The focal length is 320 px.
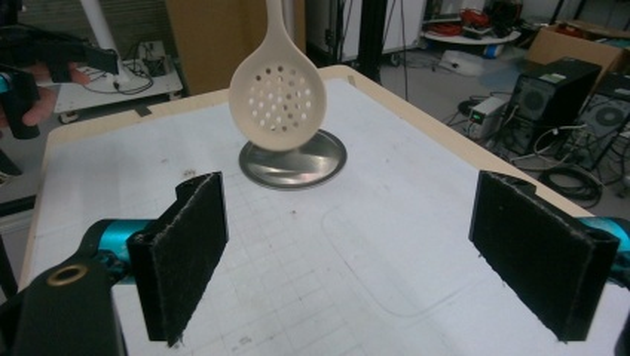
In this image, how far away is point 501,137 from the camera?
62.71 inches

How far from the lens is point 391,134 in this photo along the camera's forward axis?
0.494 m

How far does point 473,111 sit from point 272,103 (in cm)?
151.0

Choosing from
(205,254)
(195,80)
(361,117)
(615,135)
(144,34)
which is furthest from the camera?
(144,34)

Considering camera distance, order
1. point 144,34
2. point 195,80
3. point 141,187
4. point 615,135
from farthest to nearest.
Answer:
point 144,34 > point 195,80 > point 615,135 > point 141,187

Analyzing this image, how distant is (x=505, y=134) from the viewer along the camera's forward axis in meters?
1.583

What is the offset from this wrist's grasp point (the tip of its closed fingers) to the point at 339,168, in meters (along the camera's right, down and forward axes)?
(0.024, -0.018, 0.311)

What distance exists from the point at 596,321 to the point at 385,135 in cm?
31.4

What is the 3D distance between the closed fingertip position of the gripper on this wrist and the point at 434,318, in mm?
214

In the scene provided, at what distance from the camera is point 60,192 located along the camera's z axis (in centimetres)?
39.7

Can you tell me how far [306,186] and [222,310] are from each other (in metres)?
0.174

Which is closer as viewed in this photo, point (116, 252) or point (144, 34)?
point (116, 252)

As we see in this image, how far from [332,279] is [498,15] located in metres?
3.291

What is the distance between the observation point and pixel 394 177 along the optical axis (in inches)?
16.32

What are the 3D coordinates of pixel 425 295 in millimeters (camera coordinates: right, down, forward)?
(98, 105, 285)

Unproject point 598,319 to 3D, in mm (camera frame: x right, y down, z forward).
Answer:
(236, 119, 268)

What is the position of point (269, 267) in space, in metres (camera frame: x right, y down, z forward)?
(-0.043, 0.087, 0.309)

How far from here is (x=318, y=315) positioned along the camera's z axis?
0.273m

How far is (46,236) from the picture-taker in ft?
1.123

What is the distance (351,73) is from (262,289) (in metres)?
0.568

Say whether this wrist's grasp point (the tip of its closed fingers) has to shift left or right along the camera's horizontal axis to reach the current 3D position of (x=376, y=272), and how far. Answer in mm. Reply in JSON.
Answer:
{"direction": "right", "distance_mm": 50}

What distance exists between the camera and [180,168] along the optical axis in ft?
1.419

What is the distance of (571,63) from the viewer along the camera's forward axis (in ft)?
5.024

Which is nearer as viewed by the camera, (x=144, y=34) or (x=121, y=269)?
(x=121, y=269)

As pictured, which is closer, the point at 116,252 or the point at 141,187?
the point at 116,252

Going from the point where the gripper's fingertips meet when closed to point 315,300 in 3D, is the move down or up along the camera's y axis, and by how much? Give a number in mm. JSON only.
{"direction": "down", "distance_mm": 101}

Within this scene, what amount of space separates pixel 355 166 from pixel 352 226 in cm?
10.7
